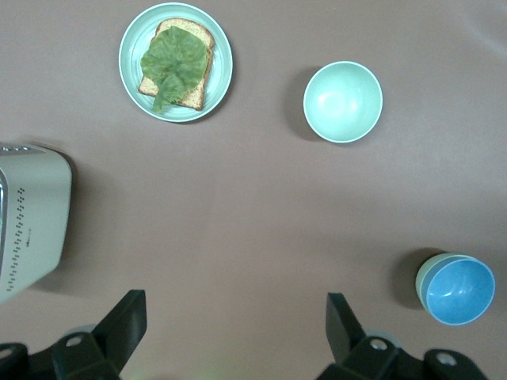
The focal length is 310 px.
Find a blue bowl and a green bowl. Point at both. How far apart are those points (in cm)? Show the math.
Blue bowl: pixel (461, 290), depth ≈ 60.3 cm
Green bowl: pixel (420, 279), depth ≈ 58.6 cm
Gap across the image ≈ 9.5 cm
Depth gap = 60.3 - 58.6 = 1.7 cm
Total distance = sqrt(gap across the image^2 + depth gap^2) = sqrt(9.5^2 + 1.7^2) = 9.7 cm
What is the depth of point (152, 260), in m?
0.62
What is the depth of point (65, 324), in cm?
64.2
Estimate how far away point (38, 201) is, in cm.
48.6
